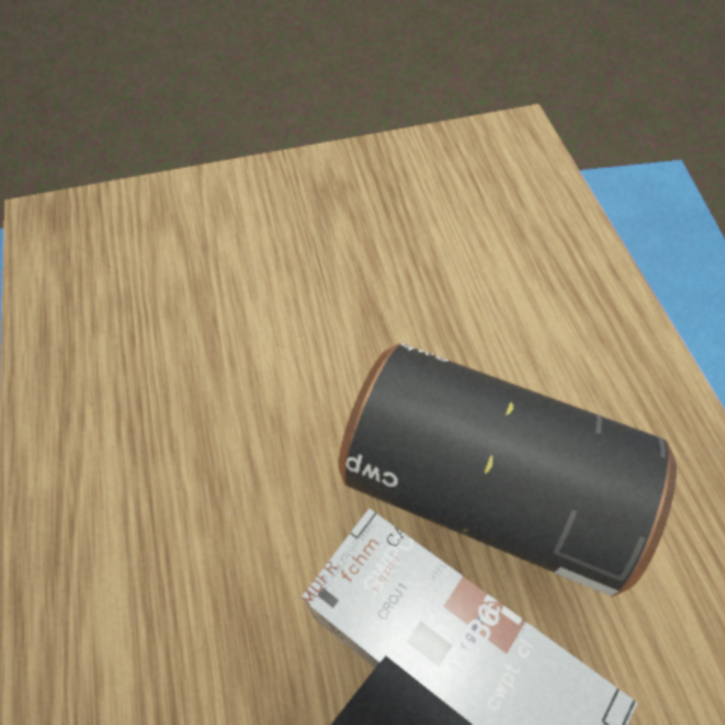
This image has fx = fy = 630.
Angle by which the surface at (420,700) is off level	51 degrees
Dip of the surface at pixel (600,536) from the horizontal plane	44 degrees
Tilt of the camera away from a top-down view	31 degrees
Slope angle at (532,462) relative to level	16 degrees
